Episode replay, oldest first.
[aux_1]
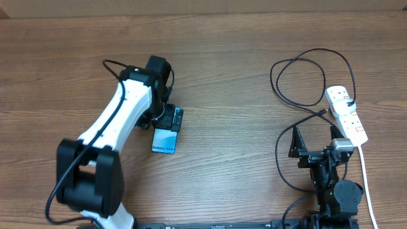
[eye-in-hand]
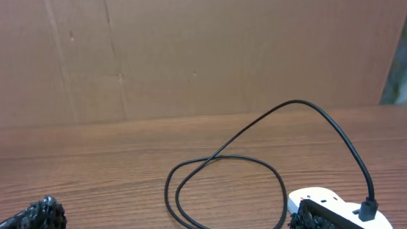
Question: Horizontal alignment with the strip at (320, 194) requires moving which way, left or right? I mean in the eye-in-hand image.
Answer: right

